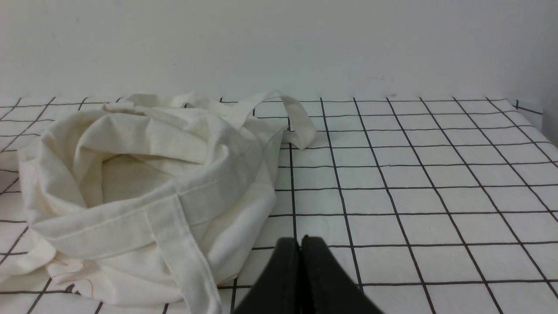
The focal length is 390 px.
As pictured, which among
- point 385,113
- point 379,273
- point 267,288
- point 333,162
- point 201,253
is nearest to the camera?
point 267,288

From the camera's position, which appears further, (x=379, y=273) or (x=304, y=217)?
(x=304, y=217)

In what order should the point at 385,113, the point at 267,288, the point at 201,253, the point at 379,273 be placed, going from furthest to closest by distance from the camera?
the point at 385,113 → the point at 201,253 → the point at 379,273 → the point at 267,288

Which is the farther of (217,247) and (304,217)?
(304,217)

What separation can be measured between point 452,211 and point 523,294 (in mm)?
321

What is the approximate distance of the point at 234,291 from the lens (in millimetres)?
311

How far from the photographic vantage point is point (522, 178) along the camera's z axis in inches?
17.42

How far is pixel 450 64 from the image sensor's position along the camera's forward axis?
0.572m

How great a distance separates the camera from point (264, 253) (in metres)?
0.343

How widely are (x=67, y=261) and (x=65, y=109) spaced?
320 mm

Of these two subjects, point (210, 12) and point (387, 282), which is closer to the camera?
point (387, 282)

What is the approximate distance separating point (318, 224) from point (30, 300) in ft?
0.784

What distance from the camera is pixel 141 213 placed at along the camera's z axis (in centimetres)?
27.4

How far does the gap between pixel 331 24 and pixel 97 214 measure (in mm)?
392

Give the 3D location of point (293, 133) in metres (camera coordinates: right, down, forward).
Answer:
(0.019, -0.035, 0.491)

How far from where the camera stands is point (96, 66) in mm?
561

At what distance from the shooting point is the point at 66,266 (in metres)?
0.299

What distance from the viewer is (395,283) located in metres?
0.090

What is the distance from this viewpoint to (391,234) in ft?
1.193

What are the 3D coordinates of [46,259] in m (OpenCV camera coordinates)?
(-0.176, 0.075, 0.302)

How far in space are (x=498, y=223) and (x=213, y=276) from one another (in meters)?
0.274

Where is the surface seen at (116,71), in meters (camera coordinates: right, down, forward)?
(-0.231, -0.128, 0.567)

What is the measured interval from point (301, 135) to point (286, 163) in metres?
0.043
